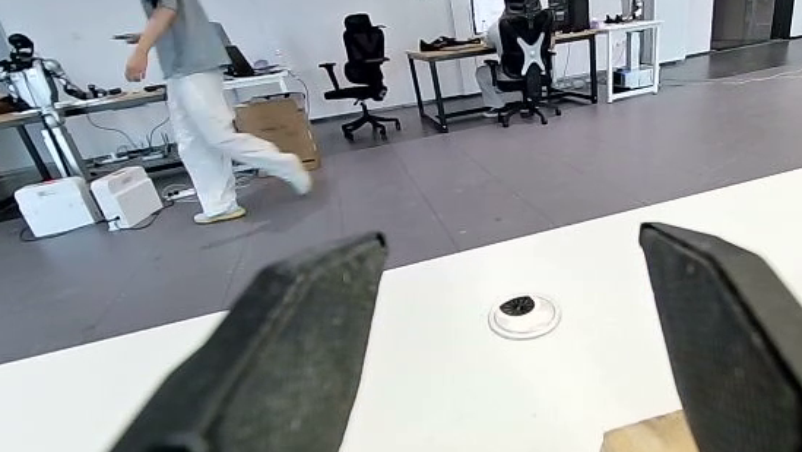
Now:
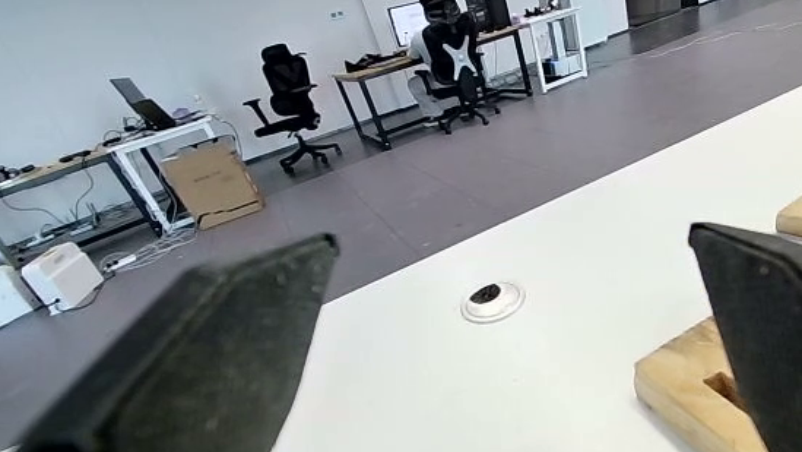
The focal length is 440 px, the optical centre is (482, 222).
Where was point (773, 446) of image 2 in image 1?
on the gripper
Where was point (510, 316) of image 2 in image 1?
[540, 337]
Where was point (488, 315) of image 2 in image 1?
[517, 330]
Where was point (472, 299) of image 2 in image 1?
[502, 308]
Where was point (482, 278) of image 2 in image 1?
[516, 288]
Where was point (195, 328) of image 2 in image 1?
on the gripper
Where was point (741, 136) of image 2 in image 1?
out of view
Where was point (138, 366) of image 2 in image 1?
on the gripper
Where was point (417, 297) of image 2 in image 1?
[448, 292]
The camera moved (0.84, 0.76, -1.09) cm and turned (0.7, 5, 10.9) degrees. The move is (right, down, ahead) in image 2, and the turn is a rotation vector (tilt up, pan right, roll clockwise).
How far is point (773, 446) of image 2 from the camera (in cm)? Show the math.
Same point in image 1: it moves with the camera, so can't triangulate
Depth by eye: about 7.1 cm
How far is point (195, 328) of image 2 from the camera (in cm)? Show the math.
Same point in image 1: it moves with the camera, so can't triangulate
Depth by eye: about 5.9 cm
